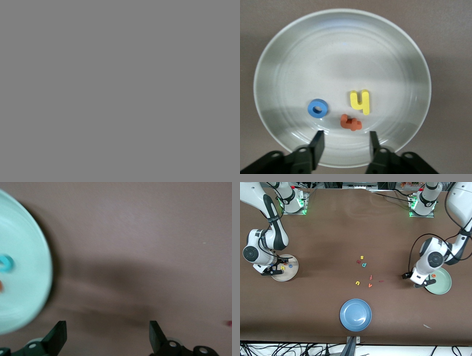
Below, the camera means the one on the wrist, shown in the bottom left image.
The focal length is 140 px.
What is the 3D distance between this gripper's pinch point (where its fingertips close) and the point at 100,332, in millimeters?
65

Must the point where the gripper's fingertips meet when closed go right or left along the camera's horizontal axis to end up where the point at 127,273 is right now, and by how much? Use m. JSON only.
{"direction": "right", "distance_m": 0.025}

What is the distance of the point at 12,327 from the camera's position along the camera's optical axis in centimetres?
19.3

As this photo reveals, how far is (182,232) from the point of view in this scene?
0.618 ft

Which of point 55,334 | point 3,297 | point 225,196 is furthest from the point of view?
point 3,297

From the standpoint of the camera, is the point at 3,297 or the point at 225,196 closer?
the point at 225,196

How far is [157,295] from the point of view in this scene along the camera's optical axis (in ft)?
0.670

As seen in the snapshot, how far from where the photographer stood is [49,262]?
17.3cm

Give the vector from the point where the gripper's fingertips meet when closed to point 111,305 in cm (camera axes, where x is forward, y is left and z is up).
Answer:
(4.5, -0.1, 1.0)

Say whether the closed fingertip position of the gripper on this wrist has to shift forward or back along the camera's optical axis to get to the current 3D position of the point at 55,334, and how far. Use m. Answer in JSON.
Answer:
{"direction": "back", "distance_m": 0.040}

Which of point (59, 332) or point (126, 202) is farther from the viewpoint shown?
point (126, 202)

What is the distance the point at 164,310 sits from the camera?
20.7 centimetres

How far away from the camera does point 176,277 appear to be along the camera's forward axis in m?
0.199

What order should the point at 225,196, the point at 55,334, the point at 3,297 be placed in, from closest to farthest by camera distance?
the point at 55,334, the point at 225,196, the point at 3,297

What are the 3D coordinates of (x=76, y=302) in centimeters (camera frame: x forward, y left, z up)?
(21.0, 6.0, -4.8)

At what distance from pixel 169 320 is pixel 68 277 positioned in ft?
0.536

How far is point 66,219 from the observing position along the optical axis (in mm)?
191

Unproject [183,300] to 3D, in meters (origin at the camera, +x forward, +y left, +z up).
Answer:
(0.204, -0.097, -0.043)

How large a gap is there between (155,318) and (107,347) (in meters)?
0.088

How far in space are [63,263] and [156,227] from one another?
0.454 feet

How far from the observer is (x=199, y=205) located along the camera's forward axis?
0.182 metres

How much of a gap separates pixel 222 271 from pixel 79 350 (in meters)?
0.246

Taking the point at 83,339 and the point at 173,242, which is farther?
the point at 83,339

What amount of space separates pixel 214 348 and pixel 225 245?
0.512ft

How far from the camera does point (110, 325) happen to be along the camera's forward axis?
215 millimetres

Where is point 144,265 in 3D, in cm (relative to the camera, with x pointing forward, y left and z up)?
(19.8, -3.8, 0.7)

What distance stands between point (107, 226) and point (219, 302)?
0.194 metres
